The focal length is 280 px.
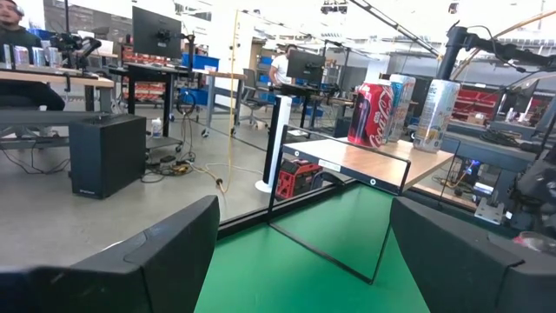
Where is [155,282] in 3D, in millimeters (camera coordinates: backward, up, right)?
(-61, -27, -28)

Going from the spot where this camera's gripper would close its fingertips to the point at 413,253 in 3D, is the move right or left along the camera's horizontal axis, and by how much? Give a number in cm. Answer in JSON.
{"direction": "right", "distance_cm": 3.3}

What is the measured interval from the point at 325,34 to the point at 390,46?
34.73 inches

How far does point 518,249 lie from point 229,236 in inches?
16.43

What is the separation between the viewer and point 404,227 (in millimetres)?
96

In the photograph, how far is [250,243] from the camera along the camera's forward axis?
1.437ft

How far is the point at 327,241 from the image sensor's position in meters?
0.477

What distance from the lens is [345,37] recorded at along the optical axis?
12.545 feet

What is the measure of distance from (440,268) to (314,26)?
423.4 cm

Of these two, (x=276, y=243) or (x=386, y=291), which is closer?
(x=386, y=291)

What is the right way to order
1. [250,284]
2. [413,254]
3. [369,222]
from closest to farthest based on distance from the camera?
[413,254], [250,284], [369,222]

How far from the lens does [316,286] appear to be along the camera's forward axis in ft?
1.209

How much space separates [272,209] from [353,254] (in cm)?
15.7

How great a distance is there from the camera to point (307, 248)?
448mm

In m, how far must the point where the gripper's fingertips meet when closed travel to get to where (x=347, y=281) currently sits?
0.326

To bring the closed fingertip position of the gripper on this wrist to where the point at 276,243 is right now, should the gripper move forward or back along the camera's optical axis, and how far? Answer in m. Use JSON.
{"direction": "forward", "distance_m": 0.341}

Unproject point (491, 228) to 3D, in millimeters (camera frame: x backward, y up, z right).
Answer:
(-614, -153, 465)

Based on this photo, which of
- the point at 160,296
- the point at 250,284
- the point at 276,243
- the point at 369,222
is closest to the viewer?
the point at 160,296

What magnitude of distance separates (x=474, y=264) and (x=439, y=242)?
0.040ft

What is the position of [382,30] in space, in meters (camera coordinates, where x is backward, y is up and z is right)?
(-3.666, 1.680, 1.338)

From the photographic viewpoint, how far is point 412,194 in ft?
2.414

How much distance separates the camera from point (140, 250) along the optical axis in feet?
0.208

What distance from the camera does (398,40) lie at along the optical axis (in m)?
3.611

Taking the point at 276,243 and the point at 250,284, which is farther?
the point at 276,243

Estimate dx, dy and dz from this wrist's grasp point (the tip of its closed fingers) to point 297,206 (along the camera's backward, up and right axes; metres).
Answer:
(-0.464, -0.077, 0.024)

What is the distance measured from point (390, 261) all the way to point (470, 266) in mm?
419

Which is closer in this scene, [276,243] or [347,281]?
[347,281]
